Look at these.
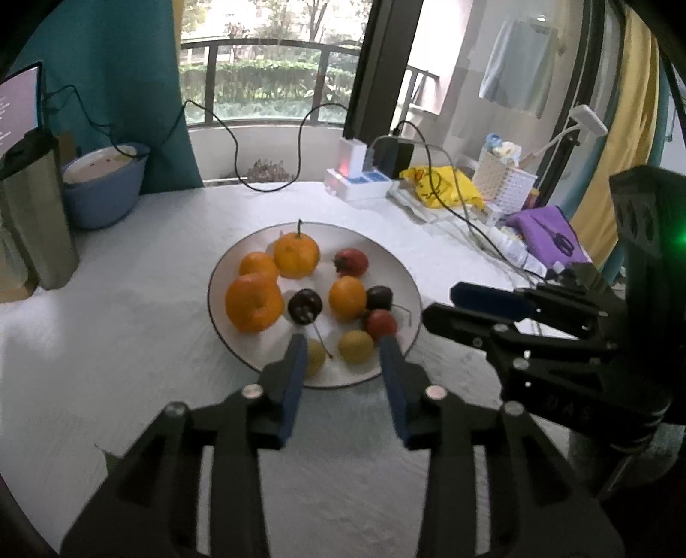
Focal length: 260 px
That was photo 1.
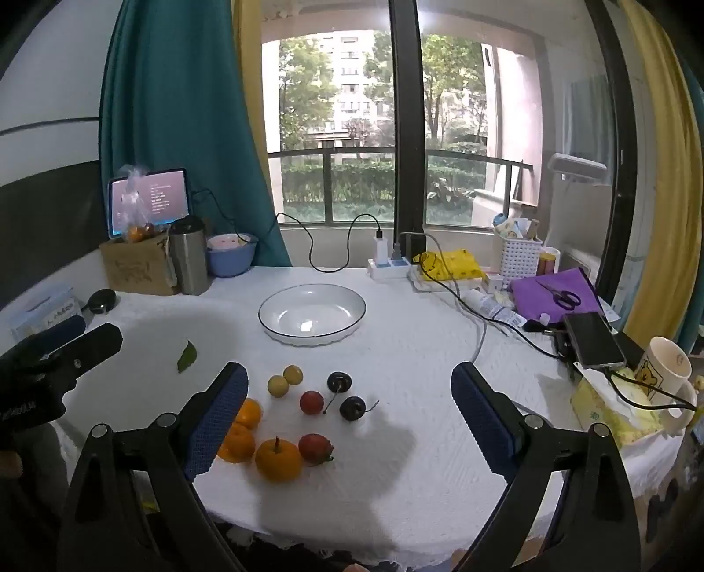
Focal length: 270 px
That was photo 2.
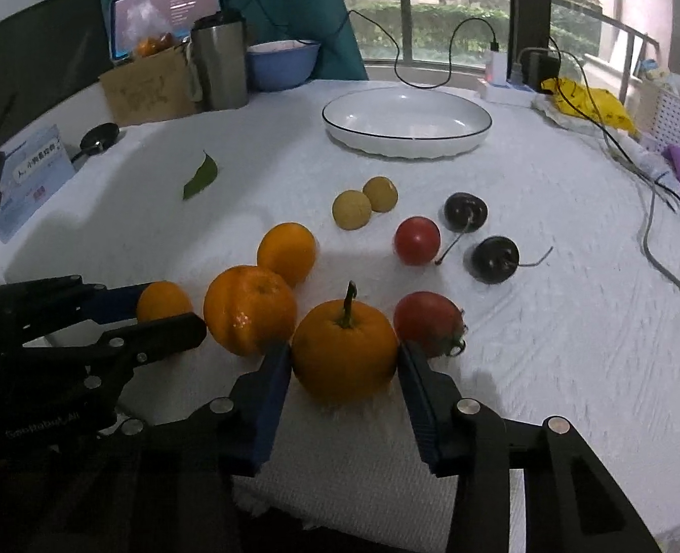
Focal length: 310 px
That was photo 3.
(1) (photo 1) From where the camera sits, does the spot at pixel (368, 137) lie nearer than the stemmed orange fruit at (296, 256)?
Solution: Nope
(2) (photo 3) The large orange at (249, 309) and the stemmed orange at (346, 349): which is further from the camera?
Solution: I think the large orange.
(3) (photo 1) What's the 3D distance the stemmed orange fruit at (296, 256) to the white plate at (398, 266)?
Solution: ~9.9 cm
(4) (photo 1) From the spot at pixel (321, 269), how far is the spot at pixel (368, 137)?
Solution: 32.9 cm
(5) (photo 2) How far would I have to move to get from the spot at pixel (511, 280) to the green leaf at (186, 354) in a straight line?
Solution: Roughly 61.0 cm in a straight line.
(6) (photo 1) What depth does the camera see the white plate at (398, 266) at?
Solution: I'd estimate 25.2 cm.
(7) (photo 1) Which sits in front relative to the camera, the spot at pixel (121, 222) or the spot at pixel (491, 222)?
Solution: It looks like the spot at pixel (121, 222) is nearer.
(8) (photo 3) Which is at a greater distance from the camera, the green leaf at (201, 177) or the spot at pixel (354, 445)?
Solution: My answer is the green leaf at (201, 177).
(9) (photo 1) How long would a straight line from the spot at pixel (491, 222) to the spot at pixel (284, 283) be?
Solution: My estimate is 39.1 cm.
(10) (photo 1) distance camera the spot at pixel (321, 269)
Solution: Looks like 26.0 cm.
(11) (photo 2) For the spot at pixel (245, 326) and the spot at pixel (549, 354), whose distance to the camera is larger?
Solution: The spot at pixel (245, 326).
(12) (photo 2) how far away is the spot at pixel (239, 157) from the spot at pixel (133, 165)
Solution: About 33.7 cm.
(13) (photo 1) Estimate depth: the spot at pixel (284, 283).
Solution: Roughly 24.0 cm from the viewpoint.
